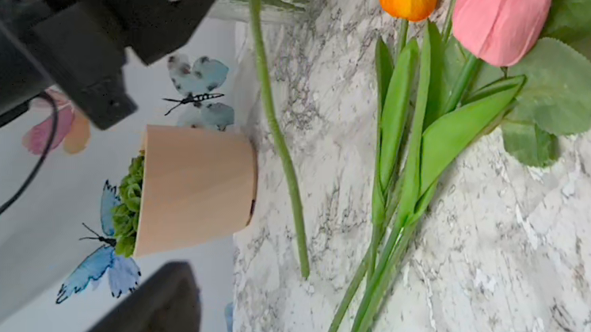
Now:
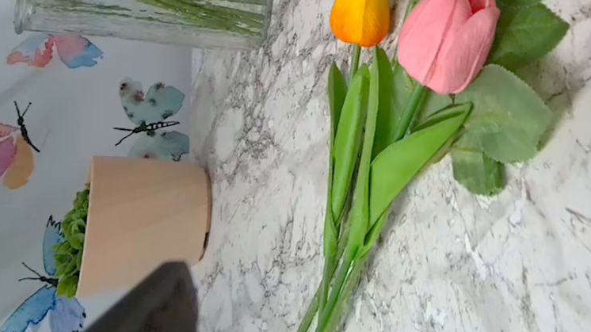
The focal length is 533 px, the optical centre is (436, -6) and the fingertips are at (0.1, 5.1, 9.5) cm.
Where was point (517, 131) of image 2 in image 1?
[573, 103]
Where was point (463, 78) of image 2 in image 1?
[518, 51]
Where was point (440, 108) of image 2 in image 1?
[492, 81]
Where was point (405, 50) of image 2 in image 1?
[459, 23]
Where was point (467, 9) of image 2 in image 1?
out of view
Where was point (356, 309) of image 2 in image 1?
[403, 274]
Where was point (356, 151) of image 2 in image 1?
[404, 124]
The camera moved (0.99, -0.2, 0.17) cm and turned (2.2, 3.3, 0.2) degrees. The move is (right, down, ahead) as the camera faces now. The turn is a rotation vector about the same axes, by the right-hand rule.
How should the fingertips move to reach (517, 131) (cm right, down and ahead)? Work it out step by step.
Same point in image 1: (573, 103)
Lens distortion: small
With the camera's turn undone = (573, 103) rotated by (-2.2, -3.3, -0.2) degrees = (542, 123)
Disparity in x = 542 - 517 = 25 px
Pixels from centre = 542 - 436 = 106 px
Depth = (focal length * move right - pixels from centre * move ahead) / disparity = (533 * 0.99 - 106 * 0.17) / 25 = (527.67 - 18.02) / 25 = 509.65 / 25 = 20.4 cm
Right of the camera ≈ 3.1 cm
Down from the camera ≈ 4.9 cm
Offset = (right, down, depth) - fingertips = (3.1, 4.9, 20.4) - (0.1, 5.1, 9.5) = (3.0, -0.2, 10.9) cm
If I closed now, would that point be between the fingertips? no
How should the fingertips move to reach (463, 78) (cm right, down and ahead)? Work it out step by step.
Same point in image 1: (518, 51)
Lens distortion: small
With the camera's turn undone = (518, 51) rotated by (-2.2, -3.3, -0.2) degrees = (487, 71)
Disparity in x = 487 - 463 = 24 px
Pixels from centre = 487 - 436 = 51 px
Depth = (focal length * move right - pixels from centre * move ahead) / disparity = (533 * 0.99 - 51 * 0.17) / 24 = (527.67 - 8.67) / 24 = 519 / 24 = 21.6 cm
Right of the camera ≈ 1.1 cm
Down from the camera ≈ 3.1 cm
Offset = (right, down, depth) - fingertips = (1.1, 3.1, 21.6) - (0.1, 5.1, 9.5) = (1.0, -2.0, 12.1) cm
If I closed now, would that point be between the fingertips? no
